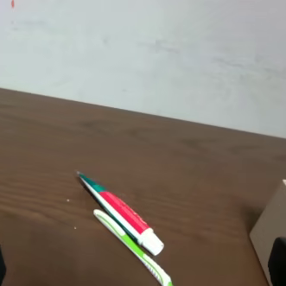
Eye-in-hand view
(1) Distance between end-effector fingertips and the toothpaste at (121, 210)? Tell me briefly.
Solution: Straight-line range from the fingertips to the toothpaste at (121, 210): 23.3 centimeters.
